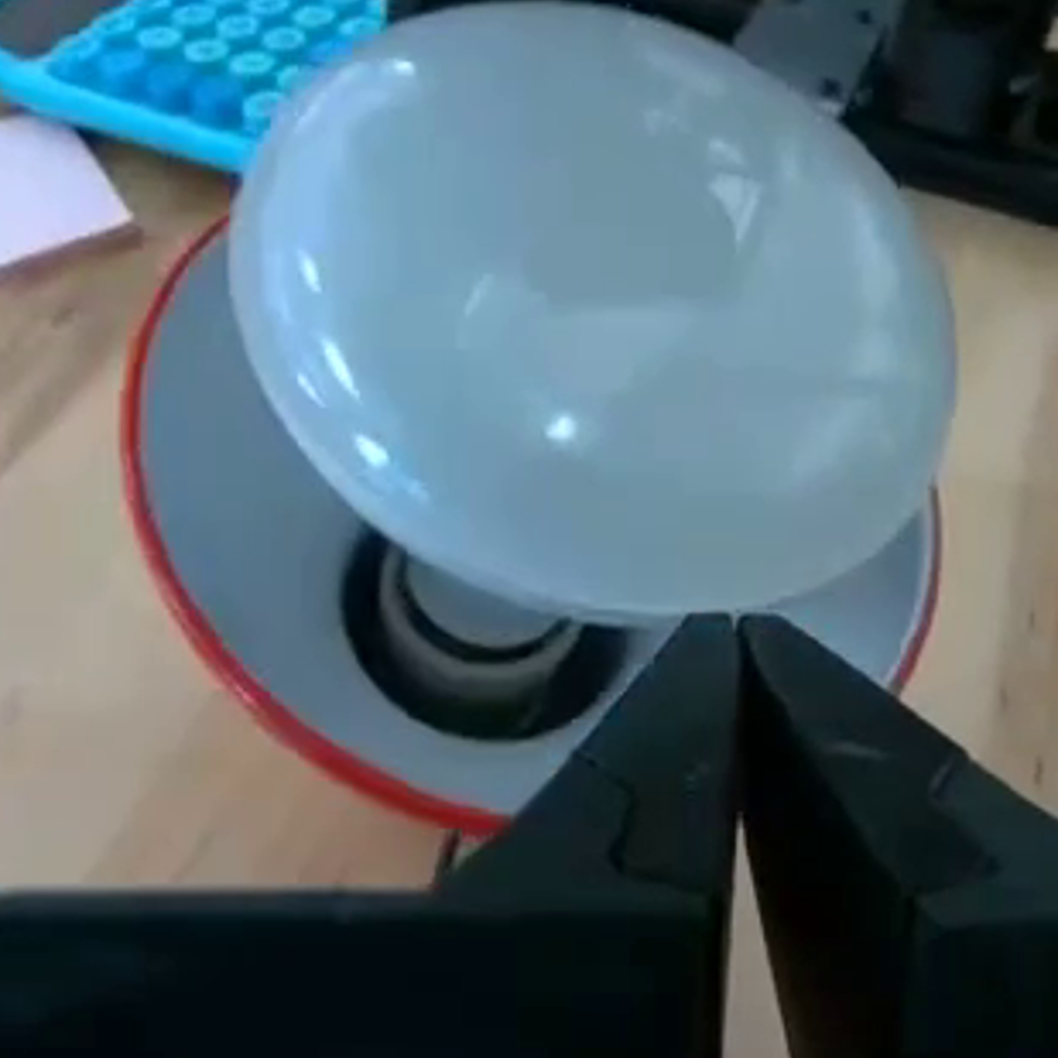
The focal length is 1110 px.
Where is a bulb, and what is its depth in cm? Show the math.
Pixel: (594, 306)
Opposite edges: (234, 311), (950, 311)
Size in pixels = 950 - 234 = 716 px
Actual size ~ 8.5 cm
Depth = focal length * actual size / size in pixels = 1110 * 8.5 / 716 = 13.2 cm
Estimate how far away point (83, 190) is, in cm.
37.7
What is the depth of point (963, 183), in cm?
41.1
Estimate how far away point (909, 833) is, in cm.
6.4
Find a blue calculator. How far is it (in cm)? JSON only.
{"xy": [152, 35], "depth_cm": 39.6}
